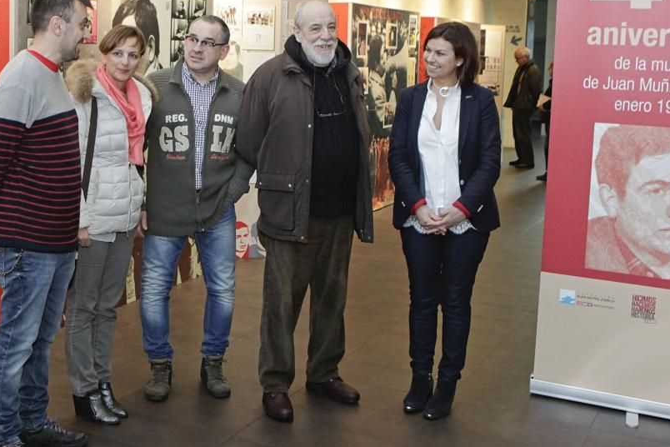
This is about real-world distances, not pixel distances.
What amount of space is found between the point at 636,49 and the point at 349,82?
1146 mm

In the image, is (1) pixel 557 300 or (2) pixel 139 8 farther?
(2) pixel 139 8

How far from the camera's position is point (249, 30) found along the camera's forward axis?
617 cm

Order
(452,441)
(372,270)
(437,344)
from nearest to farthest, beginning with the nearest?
(452,441)
(437,344)
(372,270)

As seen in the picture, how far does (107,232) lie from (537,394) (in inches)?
77.4

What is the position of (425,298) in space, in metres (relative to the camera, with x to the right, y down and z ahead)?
(0.37, 0.30, 3.70)

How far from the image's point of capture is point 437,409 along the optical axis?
12.2ft

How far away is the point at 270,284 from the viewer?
3682 millimetres

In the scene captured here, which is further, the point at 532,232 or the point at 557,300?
the point at 532,232

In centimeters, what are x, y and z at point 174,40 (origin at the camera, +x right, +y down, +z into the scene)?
(-95, -108, 541)

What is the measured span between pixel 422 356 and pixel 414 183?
734mm

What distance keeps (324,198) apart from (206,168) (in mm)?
519

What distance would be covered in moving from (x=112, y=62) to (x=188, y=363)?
1.55 m

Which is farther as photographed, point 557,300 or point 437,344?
point 437,344

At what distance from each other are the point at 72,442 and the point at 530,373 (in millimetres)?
2112

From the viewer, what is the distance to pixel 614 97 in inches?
145

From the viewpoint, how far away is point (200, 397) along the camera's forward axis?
3871 mm

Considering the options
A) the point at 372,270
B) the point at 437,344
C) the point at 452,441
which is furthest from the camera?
the point at 372,270

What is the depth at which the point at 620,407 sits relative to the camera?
3818 mm

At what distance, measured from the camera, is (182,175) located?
3711mm

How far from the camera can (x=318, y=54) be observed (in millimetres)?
3526

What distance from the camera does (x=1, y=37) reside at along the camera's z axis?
434 centimetres

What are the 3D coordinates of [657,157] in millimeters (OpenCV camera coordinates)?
(1288, -265, 3639)
